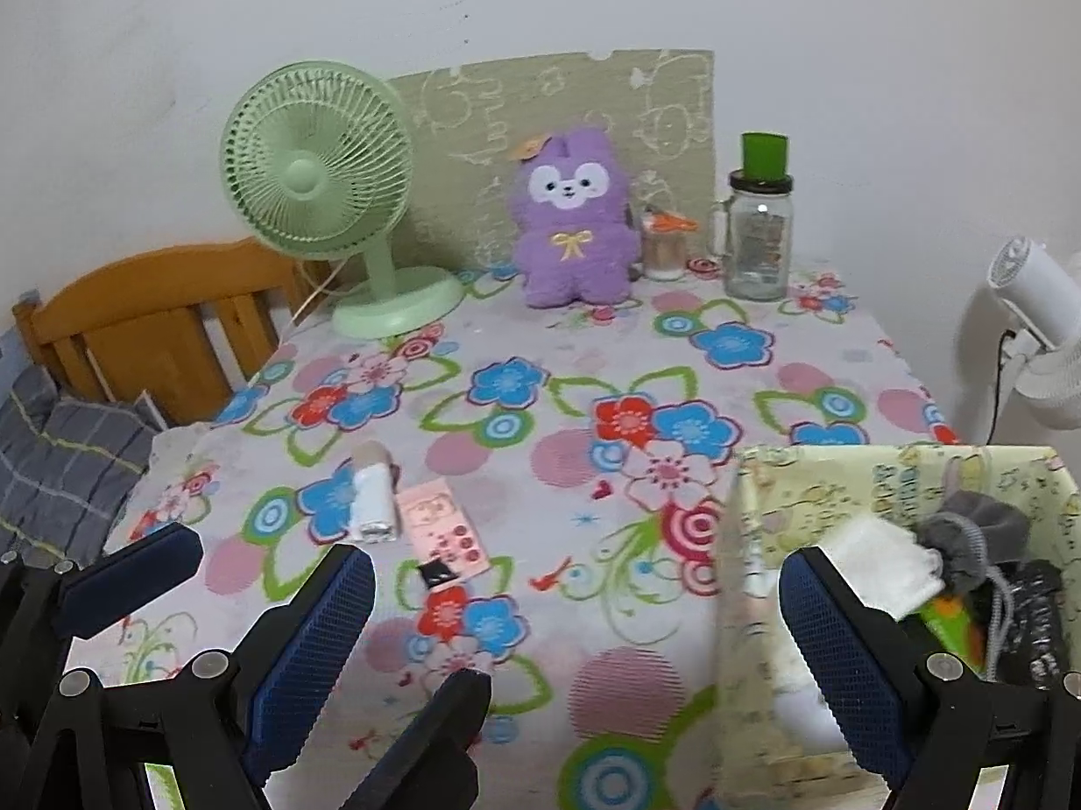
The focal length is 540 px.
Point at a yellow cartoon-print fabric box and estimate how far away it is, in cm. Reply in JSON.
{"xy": [791, 493], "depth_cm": 24.9}
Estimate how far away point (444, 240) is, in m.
0.71
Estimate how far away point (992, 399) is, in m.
0.79
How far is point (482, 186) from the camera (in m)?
0.67
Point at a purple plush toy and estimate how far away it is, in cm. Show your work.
Pixel: (577, 244)
Edges: (516, 222), (626, 213)
Size in pixels = √((626 - 516)² + (222 - 213)²) = 110 px
Physical size ≈ 12.6 cm
Distance from the camera = focal length × physical size / size in pixels = 540 × 12.6 / 110 = 61.9 cm
